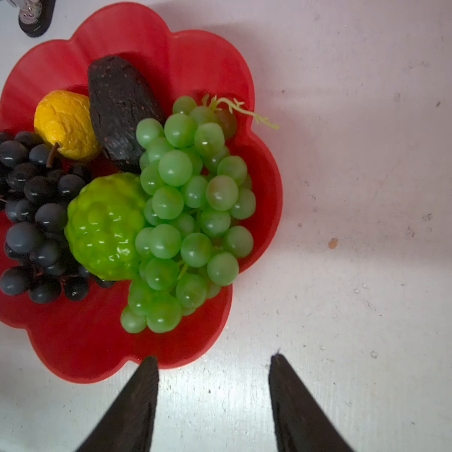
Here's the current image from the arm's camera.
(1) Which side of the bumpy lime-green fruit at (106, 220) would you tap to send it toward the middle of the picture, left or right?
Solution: left
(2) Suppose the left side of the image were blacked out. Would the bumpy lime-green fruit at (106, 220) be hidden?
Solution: yes
